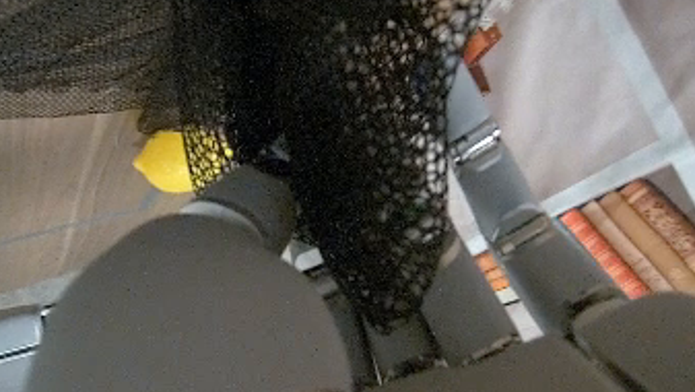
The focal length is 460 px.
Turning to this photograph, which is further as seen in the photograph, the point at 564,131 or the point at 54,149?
the point at 564,131

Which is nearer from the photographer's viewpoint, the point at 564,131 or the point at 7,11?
the point at 7,11

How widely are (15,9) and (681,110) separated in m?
0.458

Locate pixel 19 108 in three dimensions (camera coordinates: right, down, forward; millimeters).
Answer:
(-220, -53, 302)

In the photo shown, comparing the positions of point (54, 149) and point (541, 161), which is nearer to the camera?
point (54, 149)

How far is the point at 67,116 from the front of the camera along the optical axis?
344mm

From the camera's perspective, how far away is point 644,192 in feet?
1.375

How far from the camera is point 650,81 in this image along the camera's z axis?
0.402 m

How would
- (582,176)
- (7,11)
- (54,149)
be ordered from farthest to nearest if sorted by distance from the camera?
(582,176) > (54,149) > (7,11)

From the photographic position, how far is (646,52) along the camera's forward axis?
0.401 metres

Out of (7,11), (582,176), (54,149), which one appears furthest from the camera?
(582,176)

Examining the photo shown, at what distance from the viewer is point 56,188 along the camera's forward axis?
0.434 meters

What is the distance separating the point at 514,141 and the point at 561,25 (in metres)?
0.105

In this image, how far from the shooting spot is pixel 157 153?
16.20 inches

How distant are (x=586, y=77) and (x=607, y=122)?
4.1cm

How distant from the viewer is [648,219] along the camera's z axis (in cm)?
42.1

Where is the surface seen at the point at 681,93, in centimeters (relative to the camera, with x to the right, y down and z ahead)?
(25.9, -7.0, 38.8)

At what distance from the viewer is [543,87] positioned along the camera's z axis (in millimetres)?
467

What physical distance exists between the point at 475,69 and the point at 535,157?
10.7 cm

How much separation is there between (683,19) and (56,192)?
55.7 cm

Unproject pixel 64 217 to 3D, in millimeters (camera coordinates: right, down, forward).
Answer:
(-324, 24, 505)

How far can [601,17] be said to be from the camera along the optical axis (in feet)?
1.382

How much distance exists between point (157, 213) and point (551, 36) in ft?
1.713
